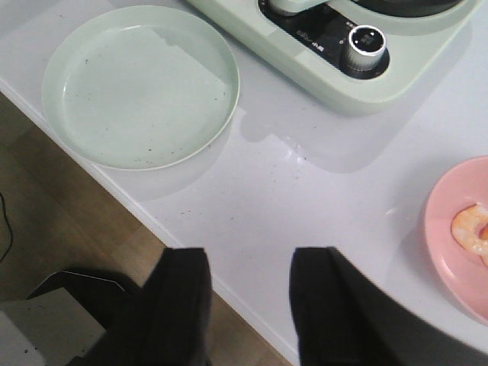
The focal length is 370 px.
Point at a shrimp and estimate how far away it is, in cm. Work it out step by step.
Location: (468, 225)
Endpoints: (469, 207), (469, 251)
Apparent span = 251 − 207 = 44 px
Physical span ≈ 3.8 cm
Depth = focal length × physical span / apparent span = 370 × 3.8 / 44 = 32.0 cm
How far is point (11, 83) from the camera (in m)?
0.38
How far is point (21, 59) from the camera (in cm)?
39.1
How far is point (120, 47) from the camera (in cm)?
39.4
